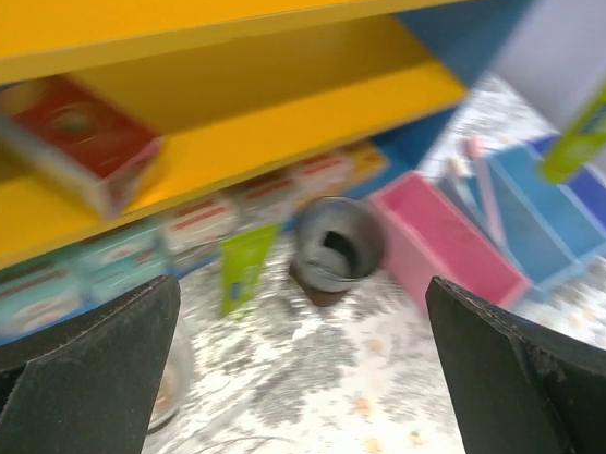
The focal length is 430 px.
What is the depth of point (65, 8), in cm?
18.5
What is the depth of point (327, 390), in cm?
40.1
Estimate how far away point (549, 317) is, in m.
0.51
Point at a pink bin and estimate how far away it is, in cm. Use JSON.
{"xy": [431, 238], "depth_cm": 50.6}
